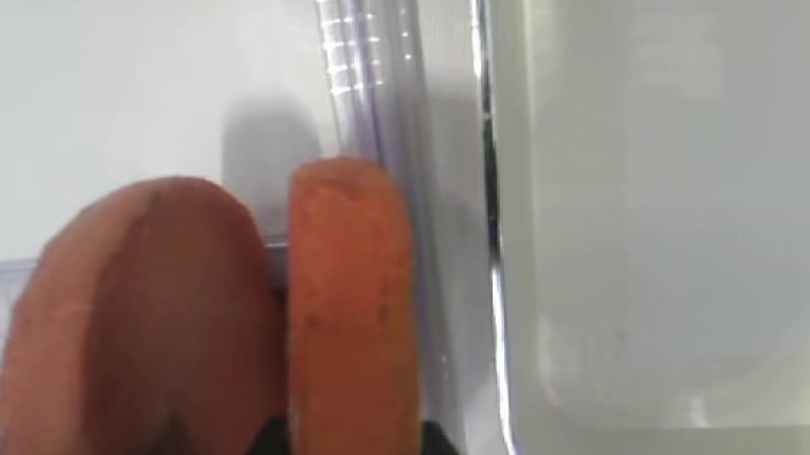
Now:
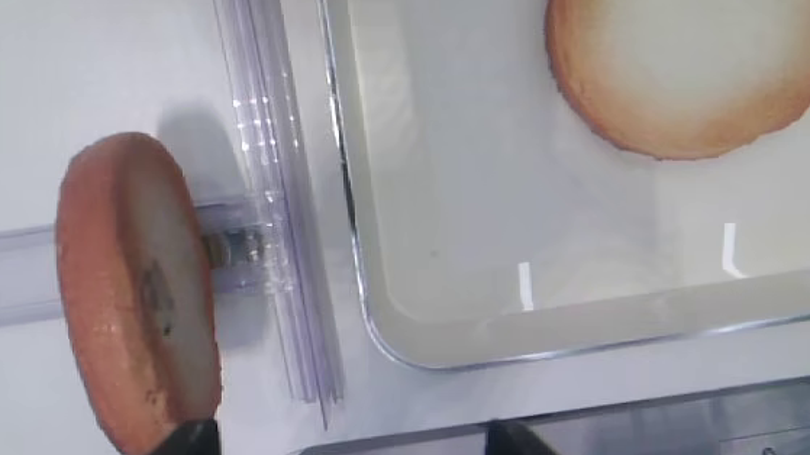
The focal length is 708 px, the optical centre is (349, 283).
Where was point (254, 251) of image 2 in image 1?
hidden
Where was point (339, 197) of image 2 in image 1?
[480, 246]
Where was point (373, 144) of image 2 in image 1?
[539, 170]
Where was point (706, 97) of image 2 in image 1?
out of view
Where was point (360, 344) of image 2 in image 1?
[492, 438]
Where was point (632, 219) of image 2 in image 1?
out of view
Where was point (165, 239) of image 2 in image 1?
[201, 355]
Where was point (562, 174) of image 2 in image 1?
out of view
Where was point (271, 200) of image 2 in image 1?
hidden
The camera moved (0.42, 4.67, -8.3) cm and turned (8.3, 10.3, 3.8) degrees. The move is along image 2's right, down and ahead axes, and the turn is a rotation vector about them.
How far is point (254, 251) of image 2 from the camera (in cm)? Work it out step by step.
Same point in image 1: hidden, so can't triangulate
Estimated depth ≈ 26.4 cm
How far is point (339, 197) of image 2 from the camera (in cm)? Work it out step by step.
Same point in image 1: (480, 246)
Lens distortion: small
Without the rotation = (480, 246) rotated by (-8.3, -10.3, -3.8) degrees = (352, 344)
Shift in y = 344 − 197 = 147 px
Pixels from centre = 344 − 283 = 61 px
Depth = (focal length × move down − pixels from centre × move ahead) / shift = (708 × 4.67 − 61 × (-8.3)) / 147 = (3306.36 − (-506.3)) / 147 = 3812.66 / 147 = 25.9 cm
